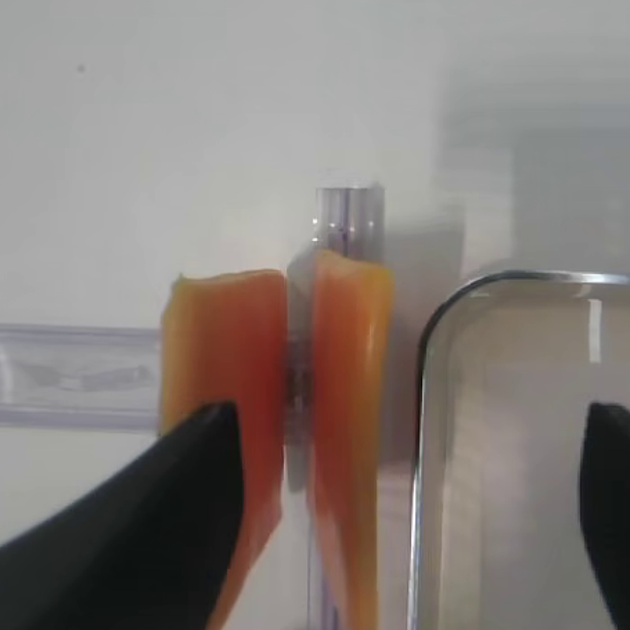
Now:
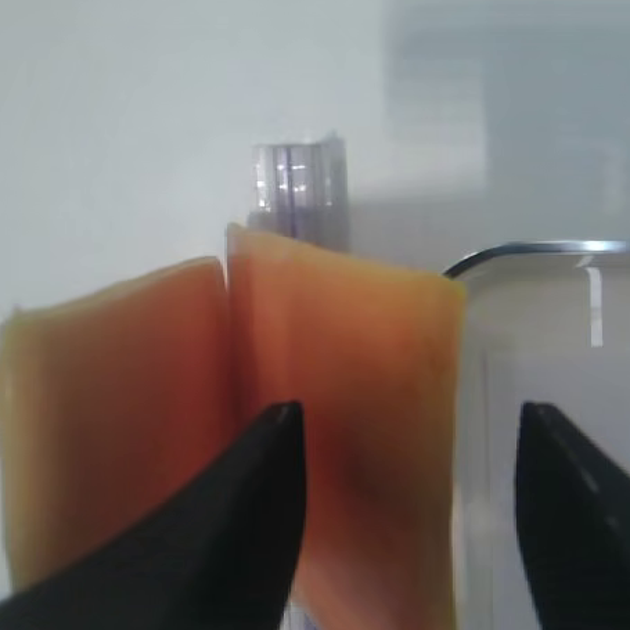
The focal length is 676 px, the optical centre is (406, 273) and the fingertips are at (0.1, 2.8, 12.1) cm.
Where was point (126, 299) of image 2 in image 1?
[234, 285]
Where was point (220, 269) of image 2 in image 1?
[284, 280]
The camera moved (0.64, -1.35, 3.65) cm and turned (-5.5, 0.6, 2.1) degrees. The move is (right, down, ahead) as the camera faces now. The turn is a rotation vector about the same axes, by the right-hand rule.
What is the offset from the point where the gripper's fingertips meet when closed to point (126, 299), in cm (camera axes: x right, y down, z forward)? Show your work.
Match in image 1: (234, 285)
Lens distortion: small
Without the rotation = (234, 285) rotated by (5.5, -0.6, -2.1) degrees = (225, 226)
Parallax in x = 225 - 126 = 99 px
Pixels from centre = 225 - 406 = -181 px
Depth = (focal length · move right - pixels from centre · move ahead) / parallax = (676 · 0.64 - (-181) · 3.65) / 99 = (432.64 - (-660.65)) / 99 = 1093.29 / 99 = 11.0 cm
Right of the camera = (x - centre x) · depth / focal length = (126 - 406) · 11.0 / 676 = -4.6 cm
Down from the camera = (y - centre y) · depth / focal length = (299 - 273) · 11.0 / 676 = 0.4 cm
From the fingertips = (right, down, depth) - fingertips = (-4.6, 0.4, 11.0) - (0.1, 2.8, 12.1) = (-4.7, -2.4, -1.1) cm
Between the fingers? no
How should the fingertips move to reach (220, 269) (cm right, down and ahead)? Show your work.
Match in image 1: (284, 280)
Lens distortion: small
Without the rotation = (284, 280) rotated by (5.5, -0.6, -2.1) degrees = (275, 220)
Parallax in x = 275 - 220 = 55 px
Pixels from centre = 275 - 406 = -131 px
Depth = (focal length · move right - pixels from centre · move ahead) / parallax = (676 · 0.64 - (-131) · 3.65) / 55 = (432.64 - (-478.15)) / 55 = 910.79 / 55 = 16.6 cm
Right of the camera = (x - centre x) · depth / focal length = (220 - 406) · 16.6 / 676 = -4.6 cm
Down from the camera = (y - centre y) · depth / focal length = (269 - 273) · 16.6 / 676 = -0.1 cm
From the fingertips = (right, down, depth) - fingertips = (-4.6, -0.1, 16.6) - (0.1, 2.8, 12.1) = (-4.7, -2.9, 4.5) cm
Between the fingers? no
